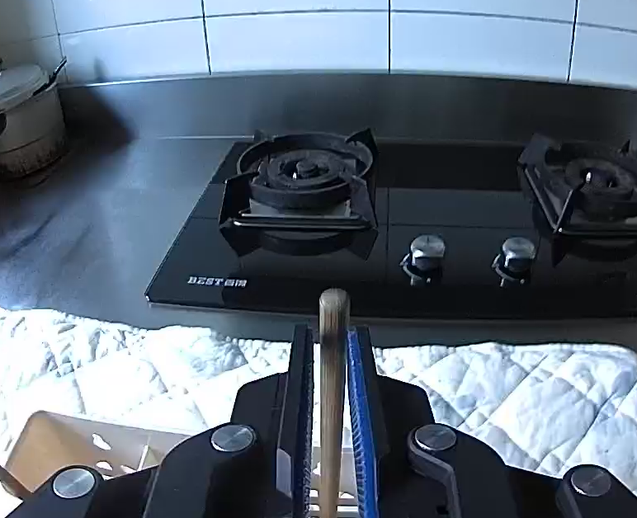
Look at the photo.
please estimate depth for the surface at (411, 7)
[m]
0.780 meters
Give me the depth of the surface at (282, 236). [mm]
663 millimeters
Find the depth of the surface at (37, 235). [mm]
701 millimeters
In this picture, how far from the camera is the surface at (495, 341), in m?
0.501 meters
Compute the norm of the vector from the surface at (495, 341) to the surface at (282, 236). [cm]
30.4 centimeters
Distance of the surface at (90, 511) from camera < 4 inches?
Yes
